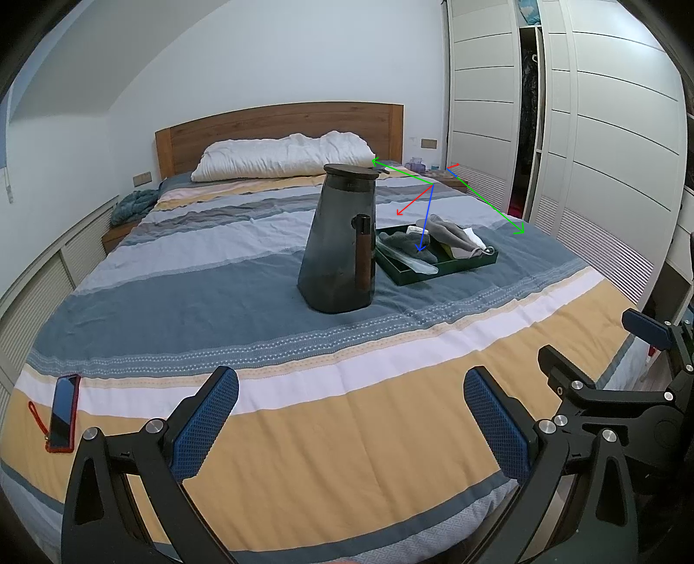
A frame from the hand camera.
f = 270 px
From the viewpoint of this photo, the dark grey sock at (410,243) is 0.53 m away.
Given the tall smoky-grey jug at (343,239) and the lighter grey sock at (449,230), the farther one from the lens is the lighter grey sock.
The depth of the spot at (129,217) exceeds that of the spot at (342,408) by 1.00 m.
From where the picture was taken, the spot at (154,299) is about 0.46 m away.
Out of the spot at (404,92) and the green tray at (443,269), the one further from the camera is the spot at (404,92).
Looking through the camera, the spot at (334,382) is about 0.33 m away.
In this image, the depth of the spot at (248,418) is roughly 0.28 m.
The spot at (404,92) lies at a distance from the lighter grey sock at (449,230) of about 1.77 m.
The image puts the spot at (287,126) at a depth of 1.52 m.
